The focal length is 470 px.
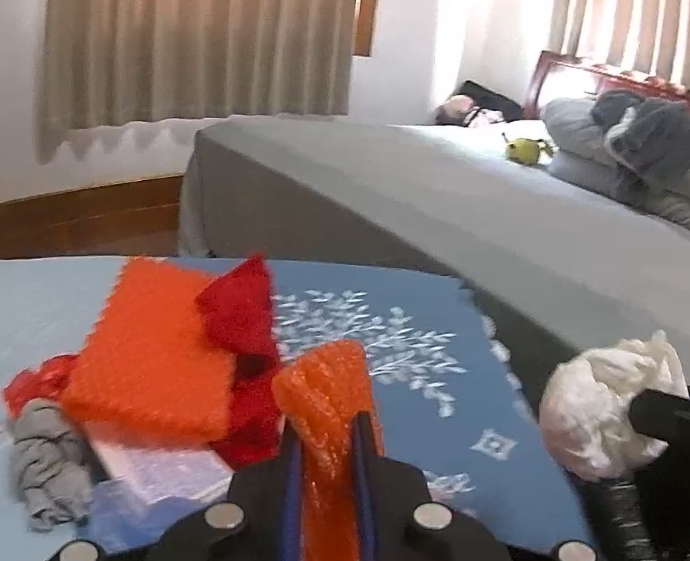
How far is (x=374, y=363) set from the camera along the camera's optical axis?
0.376 meters

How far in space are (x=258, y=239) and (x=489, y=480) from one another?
1159 mm

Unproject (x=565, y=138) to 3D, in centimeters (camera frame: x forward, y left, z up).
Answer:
(157.5, -82.6, 54.2)

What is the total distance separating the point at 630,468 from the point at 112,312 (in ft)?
0.960

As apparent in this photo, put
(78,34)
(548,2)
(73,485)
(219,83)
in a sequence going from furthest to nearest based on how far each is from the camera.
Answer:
(548,2) → (219,83) → (78,34) → (73,485)

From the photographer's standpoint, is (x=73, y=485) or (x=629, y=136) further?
(x=629, y=136)

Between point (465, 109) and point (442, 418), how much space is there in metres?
2.816

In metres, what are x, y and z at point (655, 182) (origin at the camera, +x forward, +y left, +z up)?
(1.253, -0.995, 0.330)

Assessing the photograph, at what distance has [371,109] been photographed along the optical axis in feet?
8.768

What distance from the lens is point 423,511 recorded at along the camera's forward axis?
75 millimetres

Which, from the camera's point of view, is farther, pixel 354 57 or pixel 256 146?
pixel 354 57

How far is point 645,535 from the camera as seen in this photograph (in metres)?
0.204

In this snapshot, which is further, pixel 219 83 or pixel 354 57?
pixel 354 57

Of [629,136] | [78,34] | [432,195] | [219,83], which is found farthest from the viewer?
[219,83]

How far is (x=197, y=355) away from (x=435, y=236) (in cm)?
64.5

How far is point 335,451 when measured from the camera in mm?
105

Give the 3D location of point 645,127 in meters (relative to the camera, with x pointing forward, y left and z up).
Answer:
(1.216, -0.949, 0.499)

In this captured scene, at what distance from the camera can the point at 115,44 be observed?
1.632m

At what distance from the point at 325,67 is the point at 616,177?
153.4cm

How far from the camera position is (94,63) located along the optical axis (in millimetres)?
1614

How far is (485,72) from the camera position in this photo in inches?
117.67

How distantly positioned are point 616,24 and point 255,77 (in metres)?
2.024

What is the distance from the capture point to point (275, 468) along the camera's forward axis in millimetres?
91
